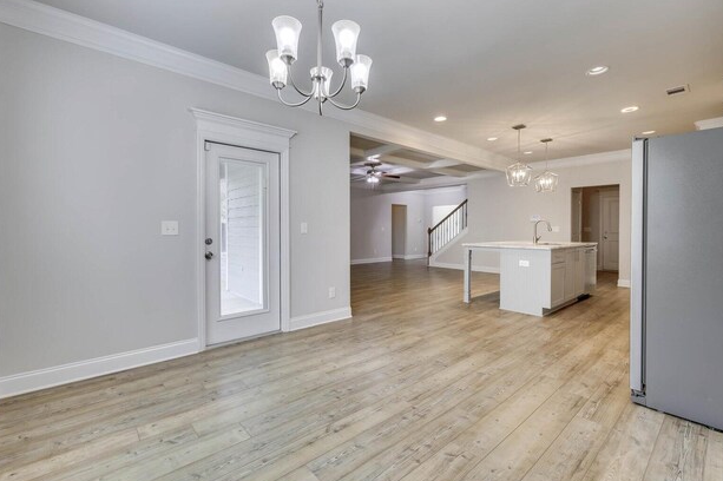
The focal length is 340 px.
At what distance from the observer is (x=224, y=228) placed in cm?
339

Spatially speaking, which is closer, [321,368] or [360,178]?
[321,368]

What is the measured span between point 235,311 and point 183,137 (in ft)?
5.68

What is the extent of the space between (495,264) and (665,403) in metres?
6.65

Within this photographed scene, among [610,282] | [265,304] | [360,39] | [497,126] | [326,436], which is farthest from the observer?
[610,282]

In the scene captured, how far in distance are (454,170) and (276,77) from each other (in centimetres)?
686

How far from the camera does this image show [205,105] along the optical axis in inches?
127

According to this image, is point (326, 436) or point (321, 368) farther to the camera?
point (321, 368)

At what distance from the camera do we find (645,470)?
64.7 inches

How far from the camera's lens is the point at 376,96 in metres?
3.98

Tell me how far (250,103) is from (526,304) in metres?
4.22

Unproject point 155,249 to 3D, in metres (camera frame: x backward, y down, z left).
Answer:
(-2.95, 0.08, 1.77)

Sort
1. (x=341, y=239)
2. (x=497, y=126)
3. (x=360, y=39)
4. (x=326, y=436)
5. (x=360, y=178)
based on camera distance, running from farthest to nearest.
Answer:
(x=360, y=178), (x=497, y=126), (x=341, y=239), (x=360, y=39), (x=326, y=436)

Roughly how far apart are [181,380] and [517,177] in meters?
5.24

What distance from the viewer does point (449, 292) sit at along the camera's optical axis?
6.12 metres

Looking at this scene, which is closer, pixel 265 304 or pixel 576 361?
pixel 576 361

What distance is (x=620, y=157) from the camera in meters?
6.81

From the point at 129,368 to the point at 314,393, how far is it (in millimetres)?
1627

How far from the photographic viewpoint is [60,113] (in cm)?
255

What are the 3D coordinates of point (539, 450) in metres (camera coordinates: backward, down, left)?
(-1.79, 1.11, -0.94)

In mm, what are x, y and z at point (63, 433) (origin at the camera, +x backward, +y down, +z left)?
(-1971, 1105, 1709)

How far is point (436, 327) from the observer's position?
4018mm

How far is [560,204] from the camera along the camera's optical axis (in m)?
7.60
